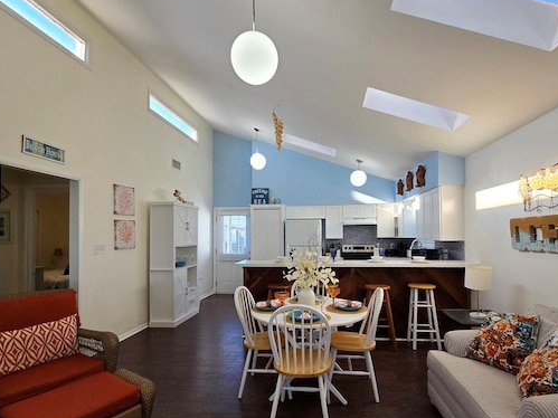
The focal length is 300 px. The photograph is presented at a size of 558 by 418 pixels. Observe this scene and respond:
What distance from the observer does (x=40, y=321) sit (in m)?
2.36

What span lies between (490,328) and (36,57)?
4814 millimetres

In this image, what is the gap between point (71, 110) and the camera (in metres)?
3.70

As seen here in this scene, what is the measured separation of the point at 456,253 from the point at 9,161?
5426 mm

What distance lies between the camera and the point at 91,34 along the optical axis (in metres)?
4.05

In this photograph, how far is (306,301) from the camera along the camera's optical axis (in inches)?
105

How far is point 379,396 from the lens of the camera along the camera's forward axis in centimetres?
245

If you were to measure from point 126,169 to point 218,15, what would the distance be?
99.7 inches

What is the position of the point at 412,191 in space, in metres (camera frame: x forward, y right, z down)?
(5.75, 2.63, -0.32)

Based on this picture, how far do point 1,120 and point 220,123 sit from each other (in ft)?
14.9

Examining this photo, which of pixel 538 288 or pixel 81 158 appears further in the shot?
pixel 81 158

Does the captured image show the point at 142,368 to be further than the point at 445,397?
Yes

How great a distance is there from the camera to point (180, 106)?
246 inches

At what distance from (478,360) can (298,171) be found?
6.02m

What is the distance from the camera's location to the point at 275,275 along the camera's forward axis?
13.8 feet

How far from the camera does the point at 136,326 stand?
4568mm

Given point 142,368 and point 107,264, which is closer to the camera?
point 142,368

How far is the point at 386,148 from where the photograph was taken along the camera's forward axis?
488cm

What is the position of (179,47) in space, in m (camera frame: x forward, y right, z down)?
(4.10, -1.22, -2.01)

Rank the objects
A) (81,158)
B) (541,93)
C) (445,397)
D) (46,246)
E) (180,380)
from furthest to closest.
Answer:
(46,246)
(81,158)
(180,380)
(541,93)
(445,397)

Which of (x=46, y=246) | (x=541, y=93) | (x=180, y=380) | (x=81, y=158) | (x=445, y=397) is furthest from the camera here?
(x=46, y=246)

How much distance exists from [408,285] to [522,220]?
147cm

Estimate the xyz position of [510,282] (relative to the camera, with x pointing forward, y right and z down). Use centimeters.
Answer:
(306, 256, 81)
